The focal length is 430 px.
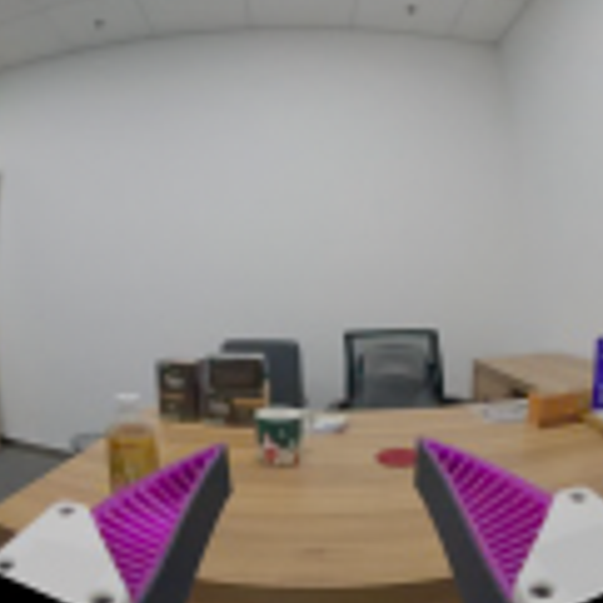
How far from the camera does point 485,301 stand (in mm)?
2142

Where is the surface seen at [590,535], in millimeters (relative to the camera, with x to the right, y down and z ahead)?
(61, 53, 68)

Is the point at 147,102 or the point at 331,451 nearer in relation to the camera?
the point at 331,451

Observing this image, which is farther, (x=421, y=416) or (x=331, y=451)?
(x=421, y=416)

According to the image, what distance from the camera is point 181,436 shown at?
2.960 ft

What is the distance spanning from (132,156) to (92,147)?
27.5 centimetres

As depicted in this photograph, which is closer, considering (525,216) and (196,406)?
(196,406)

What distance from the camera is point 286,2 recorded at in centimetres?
186.1

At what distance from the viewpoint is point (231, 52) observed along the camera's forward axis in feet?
6.956

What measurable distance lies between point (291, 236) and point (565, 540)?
6.884ft

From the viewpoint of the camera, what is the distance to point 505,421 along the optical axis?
0.925 metres

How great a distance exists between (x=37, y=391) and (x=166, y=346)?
0.899 meters

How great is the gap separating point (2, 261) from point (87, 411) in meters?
1.019

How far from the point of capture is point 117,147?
2119mm

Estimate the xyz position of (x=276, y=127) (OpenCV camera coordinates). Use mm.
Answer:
(-137, -897, 2125)

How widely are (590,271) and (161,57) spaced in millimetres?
2463

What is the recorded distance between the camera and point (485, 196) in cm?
213.5

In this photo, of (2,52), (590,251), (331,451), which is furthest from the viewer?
(2,52)

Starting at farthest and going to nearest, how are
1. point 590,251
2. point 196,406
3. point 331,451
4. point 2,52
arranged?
point 2,52
point 590,251
point 196,406
point 331,451

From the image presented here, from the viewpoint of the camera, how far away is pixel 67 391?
213.9 cm

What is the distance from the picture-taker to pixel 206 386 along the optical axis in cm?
97.9

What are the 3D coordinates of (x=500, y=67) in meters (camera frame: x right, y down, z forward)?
(1.182, -1.394, 2.131)

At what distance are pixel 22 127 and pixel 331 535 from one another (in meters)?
2.755
